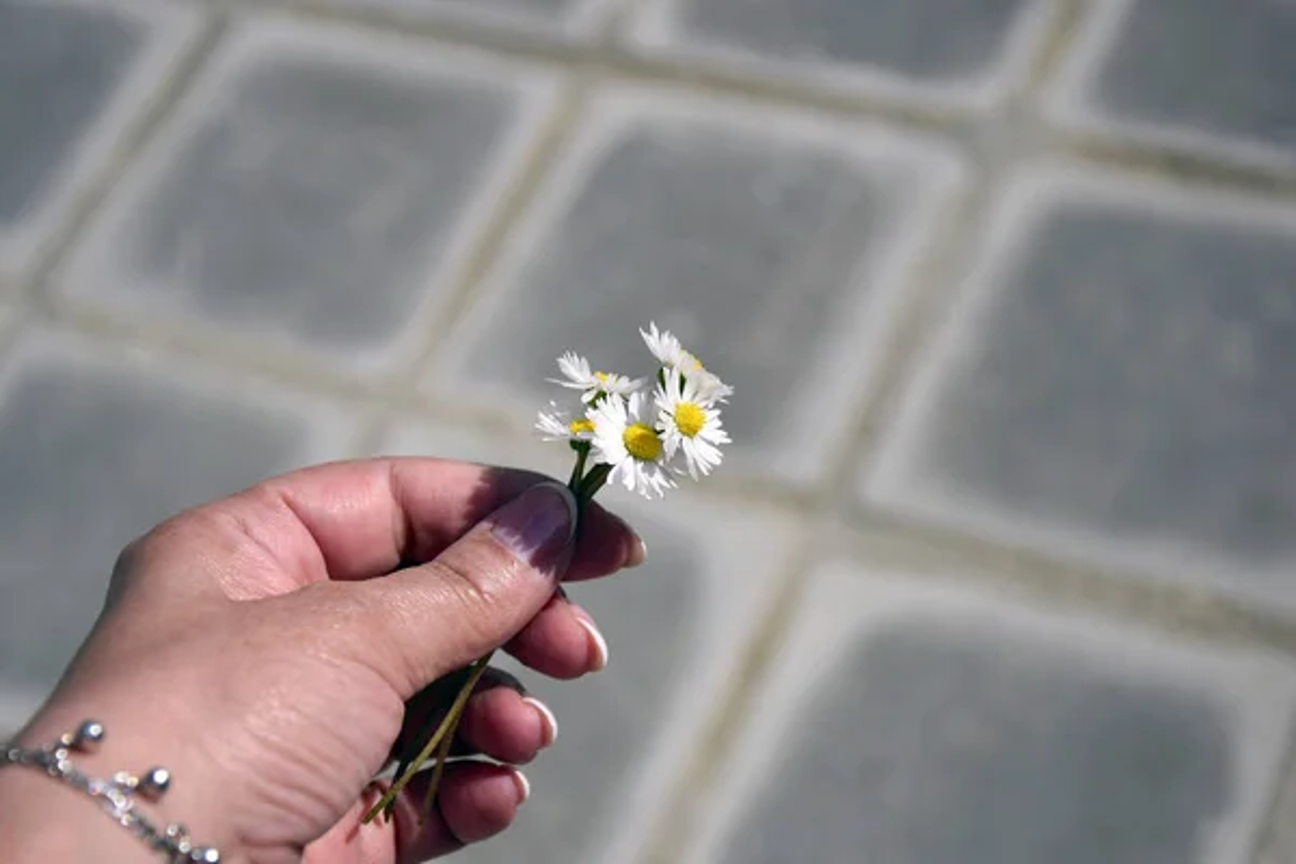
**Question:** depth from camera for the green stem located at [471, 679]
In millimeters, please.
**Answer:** The camera is 452 millimeters from the green stem located at [471, 679].

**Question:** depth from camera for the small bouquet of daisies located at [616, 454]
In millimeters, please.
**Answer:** The camera is 434 millimeters from the small bouquet of daisies located at [616, 454].

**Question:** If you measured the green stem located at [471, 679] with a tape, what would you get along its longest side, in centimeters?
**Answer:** Estimated 6.9 centimeters.

